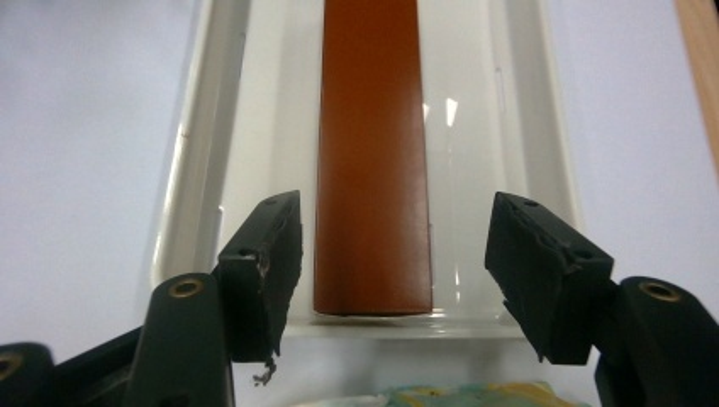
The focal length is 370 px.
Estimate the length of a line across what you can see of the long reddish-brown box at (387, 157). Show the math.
Actual size: about 4.7 cm
Edges: (319, 157), (424, 157)
Size in pixels = 424 - 319 = 105 px
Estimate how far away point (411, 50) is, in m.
0.182
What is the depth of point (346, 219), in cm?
15.4
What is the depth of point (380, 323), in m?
0.168
